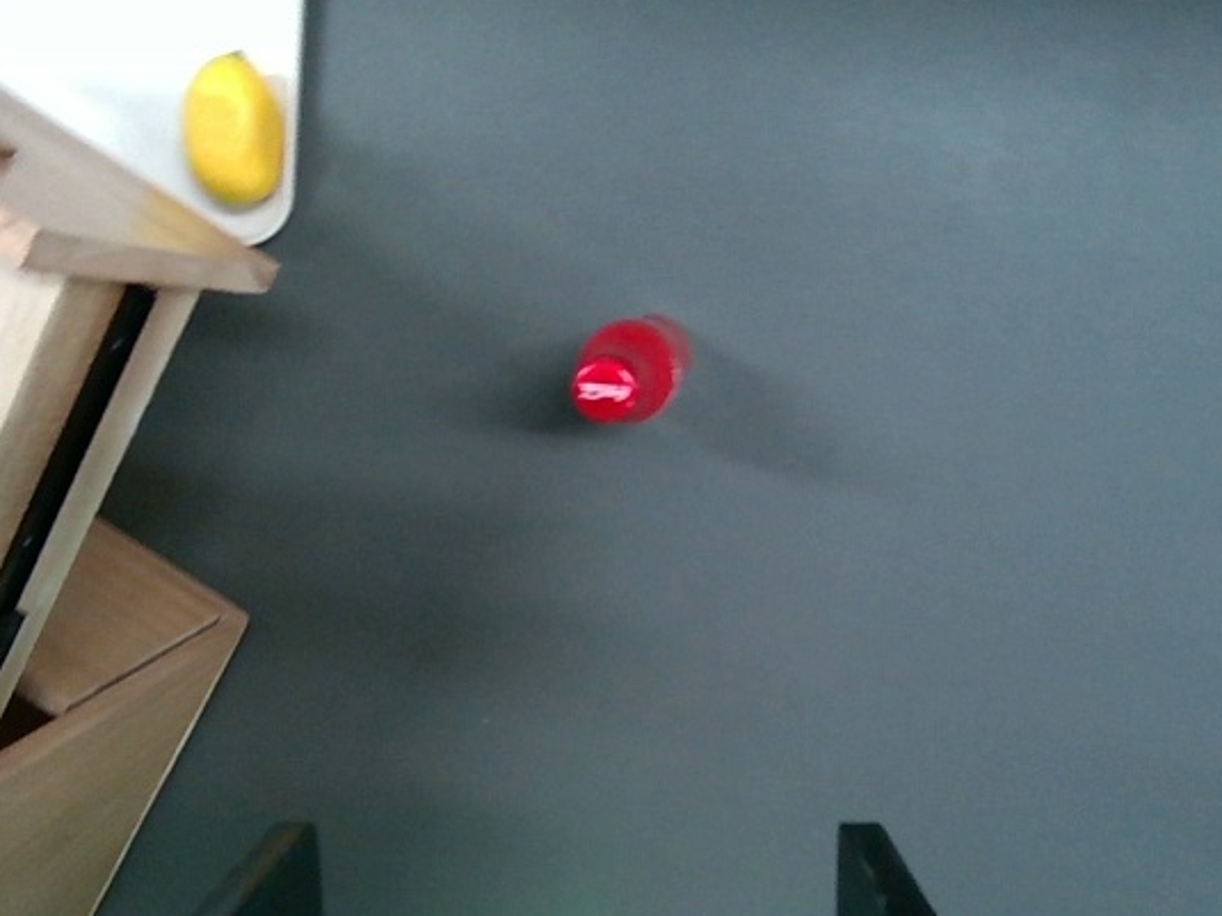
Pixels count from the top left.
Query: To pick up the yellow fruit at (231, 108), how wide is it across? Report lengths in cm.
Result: 5.6 cm
